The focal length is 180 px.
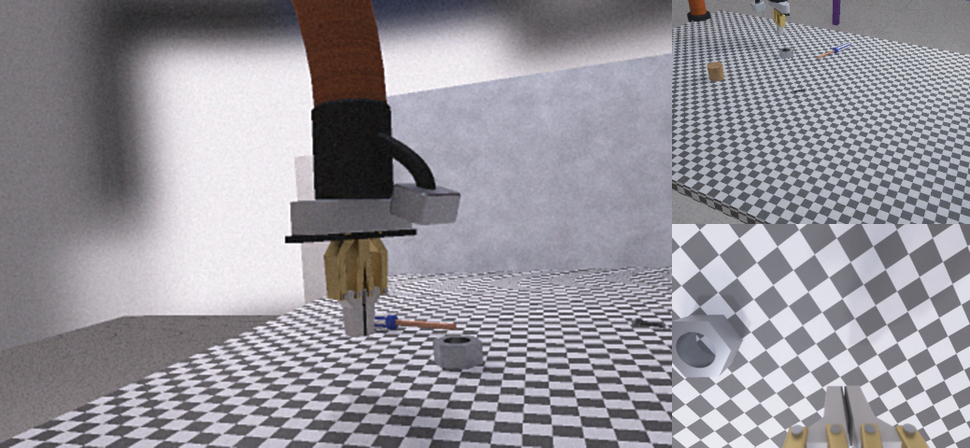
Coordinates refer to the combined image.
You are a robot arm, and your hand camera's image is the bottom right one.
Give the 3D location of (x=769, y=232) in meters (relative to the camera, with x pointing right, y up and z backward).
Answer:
(-0.033, 0.065, -0.117)

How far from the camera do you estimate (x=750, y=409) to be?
0.157 meters

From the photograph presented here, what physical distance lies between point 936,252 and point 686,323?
166mm

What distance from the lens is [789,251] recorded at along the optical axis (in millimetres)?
120

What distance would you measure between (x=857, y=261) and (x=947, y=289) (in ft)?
0.219

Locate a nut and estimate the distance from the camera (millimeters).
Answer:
[691,351], 130 millimeters

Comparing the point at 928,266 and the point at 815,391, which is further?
the point at 815,391

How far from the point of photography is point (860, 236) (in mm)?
118

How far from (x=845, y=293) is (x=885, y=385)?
3.24 inches

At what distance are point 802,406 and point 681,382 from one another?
0.324 feet

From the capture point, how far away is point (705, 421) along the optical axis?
0.160 m

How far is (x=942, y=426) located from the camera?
6.55 inches

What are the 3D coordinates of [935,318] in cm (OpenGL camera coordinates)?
(8.4, 1.3, -13.6)

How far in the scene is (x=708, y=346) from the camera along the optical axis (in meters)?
0.139

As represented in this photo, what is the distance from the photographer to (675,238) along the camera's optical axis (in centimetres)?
11.7

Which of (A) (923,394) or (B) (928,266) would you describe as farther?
(A) (923,394)

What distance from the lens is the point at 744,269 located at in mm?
123
